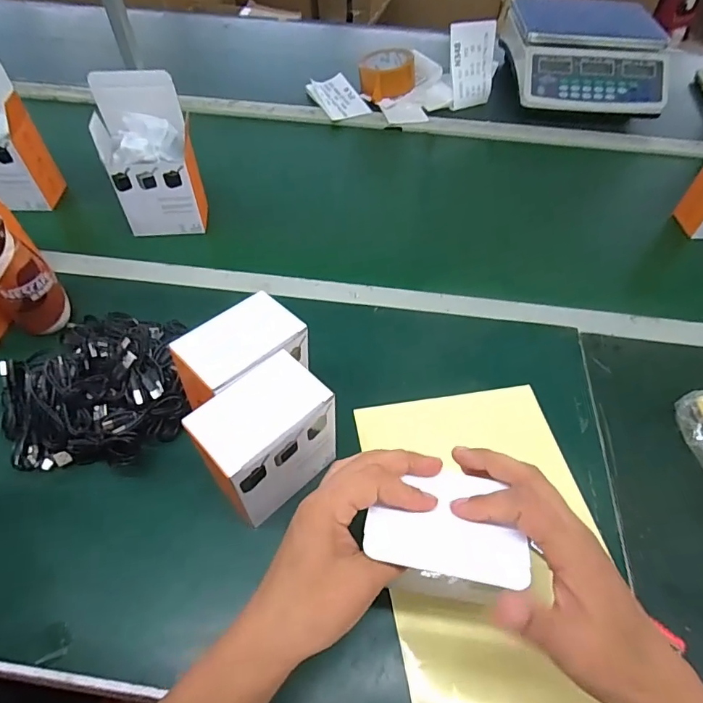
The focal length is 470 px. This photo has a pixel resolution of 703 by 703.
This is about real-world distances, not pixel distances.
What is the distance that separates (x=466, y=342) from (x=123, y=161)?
0.464 meters

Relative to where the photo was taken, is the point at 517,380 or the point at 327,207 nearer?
the point at 517,380

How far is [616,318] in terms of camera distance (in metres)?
0.564

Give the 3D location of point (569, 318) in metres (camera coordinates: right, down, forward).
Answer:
(0.261, -0.040, 0.559)

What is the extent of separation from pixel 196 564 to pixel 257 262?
2.064 ft

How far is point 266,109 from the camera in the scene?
0.833 meters

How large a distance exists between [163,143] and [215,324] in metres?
0.295

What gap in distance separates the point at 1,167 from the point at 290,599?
0.688m

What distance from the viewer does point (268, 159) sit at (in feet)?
2.766

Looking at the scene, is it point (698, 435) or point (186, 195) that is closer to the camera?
point (698, 435)

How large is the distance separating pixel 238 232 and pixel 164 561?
0.630m

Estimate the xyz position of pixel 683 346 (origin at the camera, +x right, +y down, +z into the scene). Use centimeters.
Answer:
(38.5, -0.6, 53.9)

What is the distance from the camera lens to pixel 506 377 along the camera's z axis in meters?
0.516

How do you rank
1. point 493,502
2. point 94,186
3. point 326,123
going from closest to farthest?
1. point 493,502
2. point 94,186
3. point 326,123

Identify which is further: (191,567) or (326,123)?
(326,123)

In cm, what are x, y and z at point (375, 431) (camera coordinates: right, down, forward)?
(2.4, 8.1, 47.1)

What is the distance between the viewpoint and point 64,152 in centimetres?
76.6

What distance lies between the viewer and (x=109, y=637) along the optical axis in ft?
1.188

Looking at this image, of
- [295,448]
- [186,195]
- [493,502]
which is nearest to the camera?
[493,502]

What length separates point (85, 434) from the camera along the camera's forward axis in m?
0.417

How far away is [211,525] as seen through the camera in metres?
0.440

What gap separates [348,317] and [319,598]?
0.352 meters

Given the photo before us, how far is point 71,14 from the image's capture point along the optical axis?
125.6 centimetres
